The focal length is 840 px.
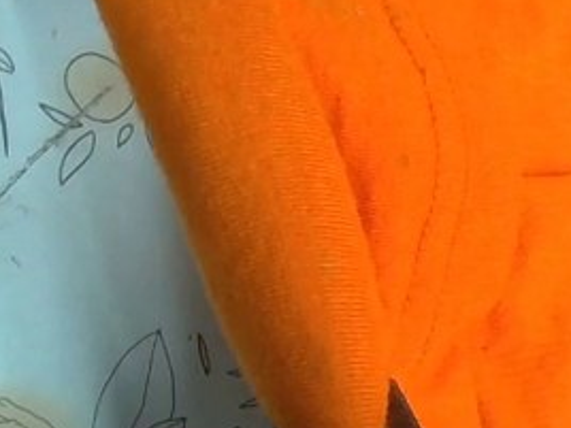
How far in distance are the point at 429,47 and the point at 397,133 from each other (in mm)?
19

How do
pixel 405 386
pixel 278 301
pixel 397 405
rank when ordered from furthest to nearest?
1. pixel 405 386
2. pixel 397 405
3. pixel 278 301

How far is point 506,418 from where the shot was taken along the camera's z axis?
0.160 meters

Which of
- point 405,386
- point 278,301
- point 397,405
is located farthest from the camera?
point 405,386

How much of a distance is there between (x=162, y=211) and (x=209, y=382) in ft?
0.109

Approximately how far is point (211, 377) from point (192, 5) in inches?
3.03

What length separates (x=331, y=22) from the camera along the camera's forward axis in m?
0.147

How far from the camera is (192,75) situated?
105mm

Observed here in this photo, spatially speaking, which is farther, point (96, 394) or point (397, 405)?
point (96, 394)

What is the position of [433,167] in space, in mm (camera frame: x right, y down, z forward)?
(27, -8, 153)

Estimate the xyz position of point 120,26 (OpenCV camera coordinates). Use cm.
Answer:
(-2.0, -2.3, 10.8)

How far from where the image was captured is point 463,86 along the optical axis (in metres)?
0.160

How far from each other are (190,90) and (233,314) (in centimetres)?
2.8

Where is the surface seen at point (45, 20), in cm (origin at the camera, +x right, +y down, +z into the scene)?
(-4.2, -3.4, 15.5)

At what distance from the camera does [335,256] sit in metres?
0.103

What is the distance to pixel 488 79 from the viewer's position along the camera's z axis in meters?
0.163

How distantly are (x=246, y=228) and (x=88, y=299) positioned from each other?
2.49 inches

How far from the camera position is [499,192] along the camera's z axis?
0.160 m

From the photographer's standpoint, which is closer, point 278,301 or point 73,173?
point 278,301

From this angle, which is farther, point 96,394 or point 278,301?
point 96,394

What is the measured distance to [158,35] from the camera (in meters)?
0.106

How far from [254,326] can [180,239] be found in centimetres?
6.1

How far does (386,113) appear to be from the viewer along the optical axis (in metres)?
0.149
